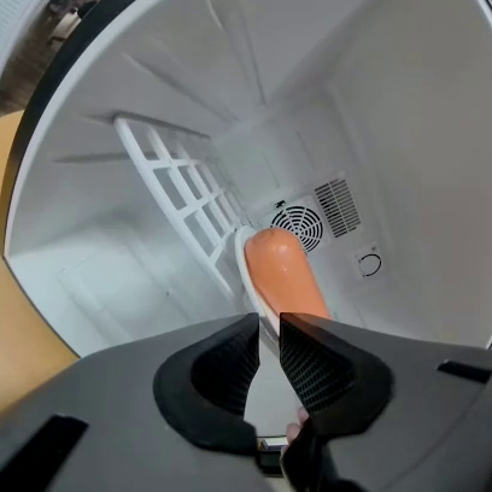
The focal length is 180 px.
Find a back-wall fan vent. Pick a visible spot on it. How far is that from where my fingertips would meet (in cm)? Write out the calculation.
Where the fingertips would meet: at (281, 307), depth ≈ 11.0 cm
Back-wall fan vent: at (303, 226), depth ≈ 26.0 cm
Ahead = object depth − fingertip depth = 26.0 − 11.0 = 15.0 cm
Right of the fingertips ≈ 4.2 cm
Down from the fingertips ≈ -5.0 cm
Total distance = √(ahead² + right² + down²) = √(15.0² + 4.2² + (-5.0)²) = 16.4 cm
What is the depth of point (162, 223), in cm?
27.8
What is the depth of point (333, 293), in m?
0.312
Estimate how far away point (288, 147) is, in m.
0.236
